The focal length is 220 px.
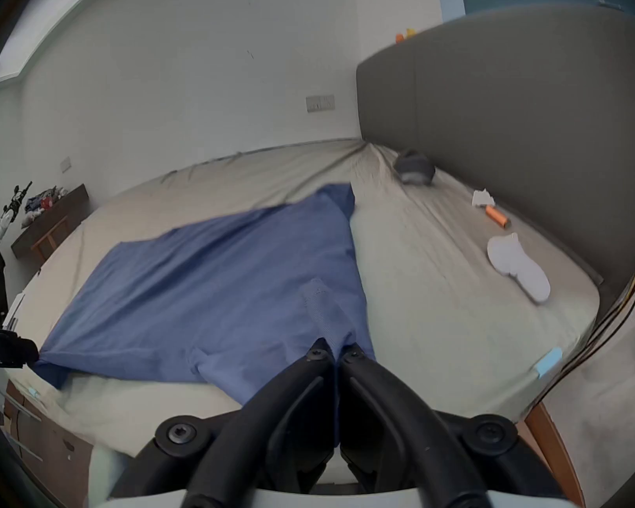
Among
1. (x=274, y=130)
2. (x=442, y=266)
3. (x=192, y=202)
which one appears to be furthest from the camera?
(x=274, y=130)

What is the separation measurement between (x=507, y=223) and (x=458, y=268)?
20.5 centimetres

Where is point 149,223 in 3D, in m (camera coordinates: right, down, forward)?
(-0.554, -0.094, 0.593)

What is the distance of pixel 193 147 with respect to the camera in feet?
3.97

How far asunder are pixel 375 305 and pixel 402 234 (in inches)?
6.36

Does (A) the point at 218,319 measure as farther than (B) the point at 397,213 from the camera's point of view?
No

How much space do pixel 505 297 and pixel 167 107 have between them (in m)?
1.77

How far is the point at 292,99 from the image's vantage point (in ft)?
3.75

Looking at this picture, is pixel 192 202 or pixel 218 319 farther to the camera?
pixel 192 202

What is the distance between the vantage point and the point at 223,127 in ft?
3.87

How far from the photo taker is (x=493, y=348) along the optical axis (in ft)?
0.58

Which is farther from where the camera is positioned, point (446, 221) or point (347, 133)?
point (347, 133)

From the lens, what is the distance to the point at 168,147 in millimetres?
1170

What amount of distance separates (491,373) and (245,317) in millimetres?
283

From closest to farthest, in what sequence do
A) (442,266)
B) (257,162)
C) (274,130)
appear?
(442,266) → (257,162) → (274,130)

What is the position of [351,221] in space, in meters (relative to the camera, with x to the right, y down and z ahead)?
(0.066, -0.064, 0.422)

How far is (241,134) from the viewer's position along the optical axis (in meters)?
1.23

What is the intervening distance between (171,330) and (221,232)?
0.21m

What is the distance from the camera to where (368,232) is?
382mm

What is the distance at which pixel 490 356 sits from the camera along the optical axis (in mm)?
170

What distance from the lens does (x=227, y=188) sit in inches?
28.25

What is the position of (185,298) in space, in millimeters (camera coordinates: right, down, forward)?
(-198, 67, 292)
